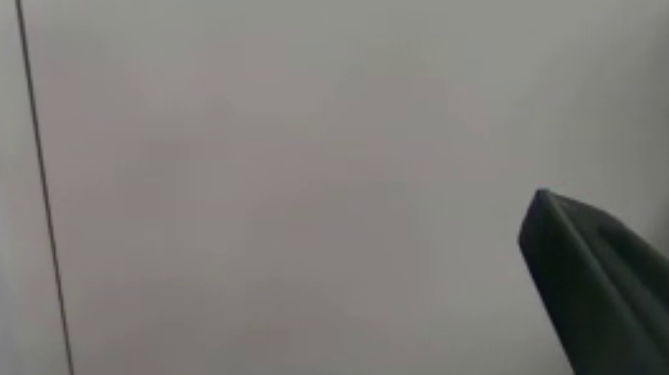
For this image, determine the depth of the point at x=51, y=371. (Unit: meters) 0.548 m
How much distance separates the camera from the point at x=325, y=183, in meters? 0.469 m
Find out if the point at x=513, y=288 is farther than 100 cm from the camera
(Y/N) N
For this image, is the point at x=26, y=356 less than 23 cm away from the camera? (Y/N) N
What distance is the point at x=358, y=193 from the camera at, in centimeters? 47.8 cm
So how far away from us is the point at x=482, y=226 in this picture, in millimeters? 517 mm
